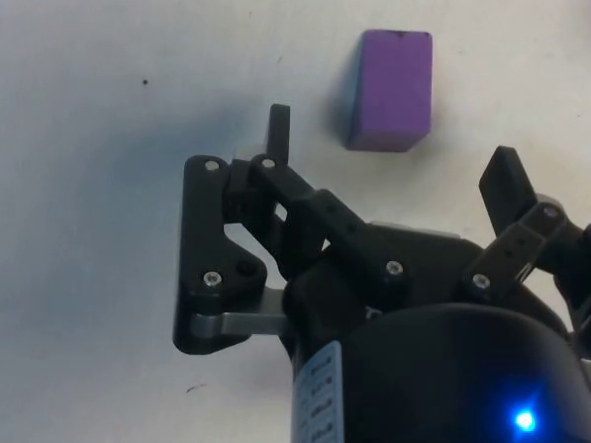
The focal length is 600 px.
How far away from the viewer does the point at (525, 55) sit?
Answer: About 25.9 centimeters from the camera.
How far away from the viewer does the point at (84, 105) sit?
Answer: About 26.8 centimeters from the camera.
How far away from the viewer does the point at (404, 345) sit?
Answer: About 11.2 centimeters from the camera.
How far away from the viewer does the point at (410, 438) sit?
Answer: About 9.8 centimeters from the camera.
